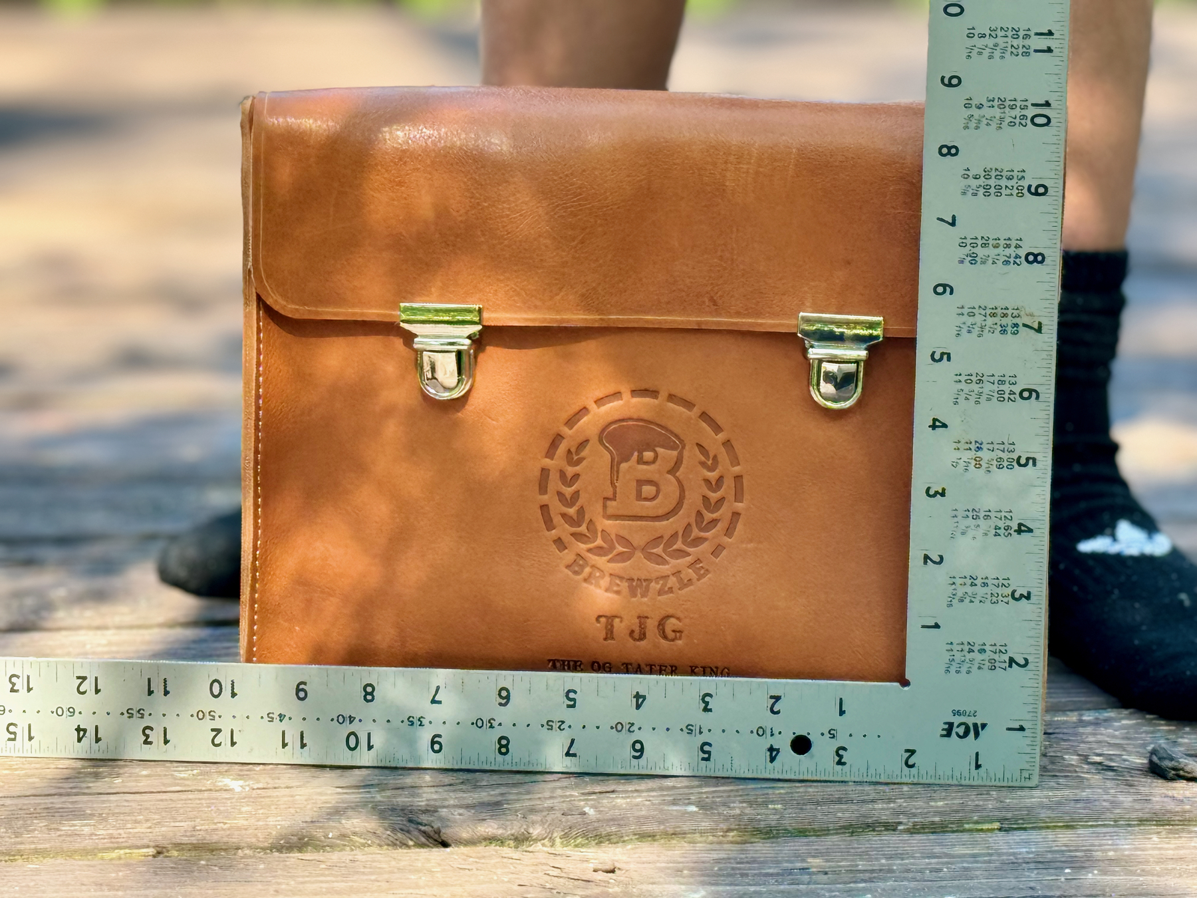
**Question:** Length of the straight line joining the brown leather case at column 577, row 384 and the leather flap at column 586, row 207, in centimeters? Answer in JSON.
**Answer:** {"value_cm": 6.7}

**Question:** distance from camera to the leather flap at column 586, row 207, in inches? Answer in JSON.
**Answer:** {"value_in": 29.4}

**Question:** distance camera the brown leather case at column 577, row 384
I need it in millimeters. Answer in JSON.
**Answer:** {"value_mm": 760}

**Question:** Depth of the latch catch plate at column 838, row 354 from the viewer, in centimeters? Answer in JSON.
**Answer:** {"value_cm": 74.4}

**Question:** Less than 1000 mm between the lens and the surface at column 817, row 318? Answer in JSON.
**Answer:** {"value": true}

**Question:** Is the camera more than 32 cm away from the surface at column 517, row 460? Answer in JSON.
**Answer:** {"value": true}

